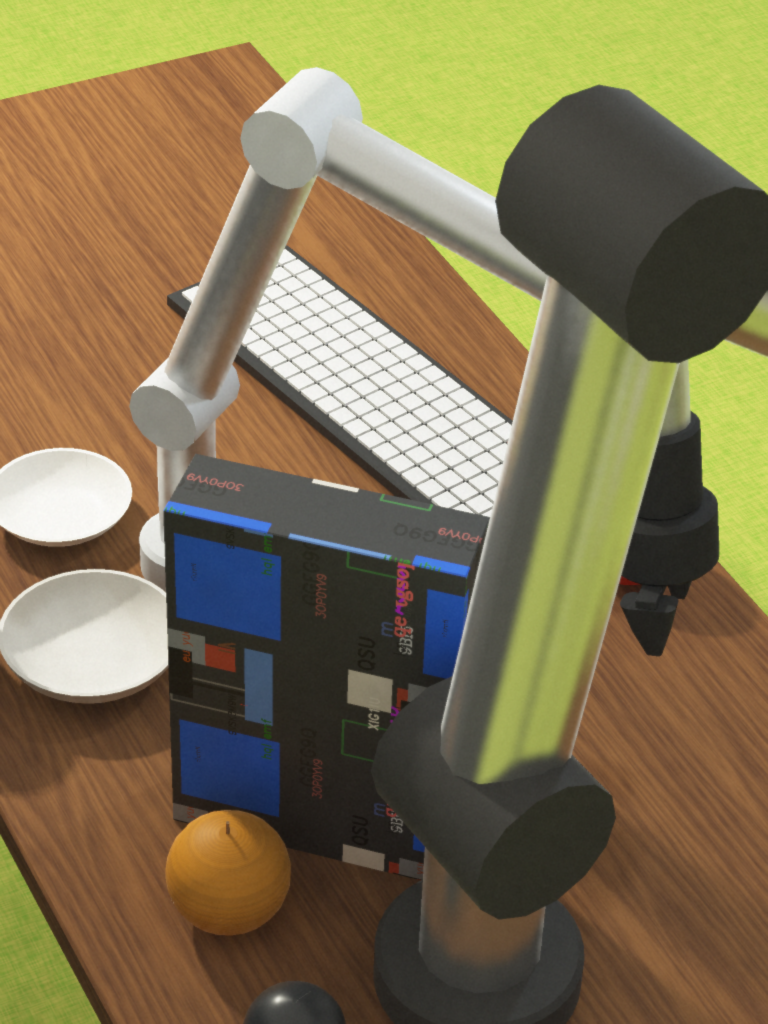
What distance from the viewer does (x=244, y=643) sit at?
5.462 feet

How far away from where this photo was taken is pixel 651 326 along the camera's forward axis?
4.319ft

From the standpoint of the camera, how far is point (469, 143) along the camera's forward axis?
400.0 cm

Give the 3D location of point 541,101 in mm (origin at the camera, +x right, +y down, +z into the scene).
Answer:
(249, -650, 4099)

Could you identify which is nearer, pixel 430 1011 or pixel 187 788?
pixel 430 1011

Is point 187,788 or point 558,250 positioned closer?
point 558,250

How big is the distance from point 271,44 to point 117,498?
230.0 centimetres

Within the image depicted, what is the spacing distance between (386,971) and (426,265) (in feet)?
2.731

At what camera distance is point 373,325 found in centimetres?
221.1

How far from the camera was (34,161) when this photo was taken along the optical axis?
95.22 inches

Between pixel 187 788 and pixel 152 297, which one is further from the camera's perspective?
pixel 152 297

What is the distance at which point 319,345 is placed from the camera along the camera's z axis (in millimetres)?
2188

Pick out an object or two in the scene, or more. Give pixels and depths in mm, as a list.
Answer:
- keyboard (371, 390): 2143 mm
- bowl (87, 635): 1928 mm

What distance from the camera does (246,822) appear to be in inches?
66.80

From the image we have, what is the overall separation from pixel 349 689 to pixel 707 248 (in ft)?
1.550

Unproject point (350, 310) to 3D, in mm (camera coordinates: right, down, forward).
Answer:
(-29, -173, 2227)

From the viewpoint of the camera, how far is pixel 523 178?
1.343 metres

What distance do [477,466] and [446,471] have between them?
0.026 m
